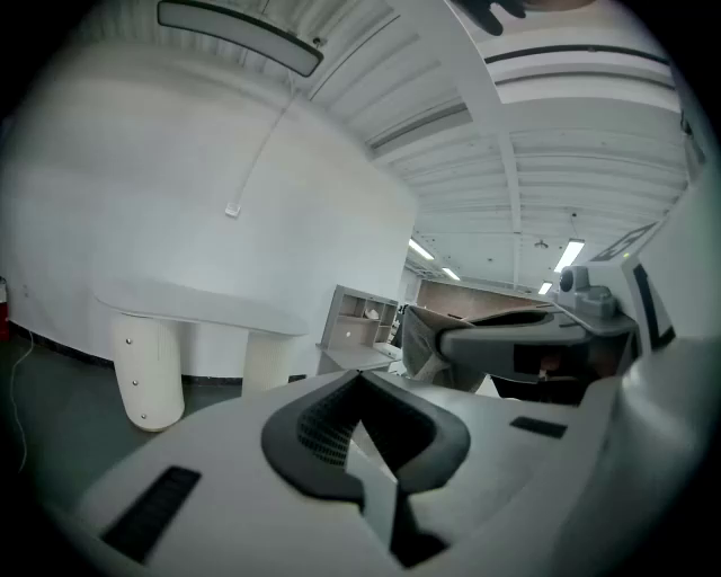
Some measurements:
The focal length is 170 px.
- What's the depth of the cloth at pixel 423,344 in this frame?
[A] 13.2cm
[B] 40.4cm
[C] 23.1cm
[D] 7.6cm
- [A] 13.2cm
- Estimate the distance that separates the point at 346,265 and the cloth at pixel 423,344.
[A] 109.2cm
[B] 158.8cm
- [B] 158.8cm
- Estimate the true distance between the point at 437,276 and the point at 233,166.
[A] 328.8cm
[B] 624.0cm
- [B] 624.0cm
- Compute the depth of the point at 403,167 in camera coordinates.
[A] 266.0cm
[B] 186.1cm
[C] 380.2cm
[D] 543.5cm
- [B] 186.1cm
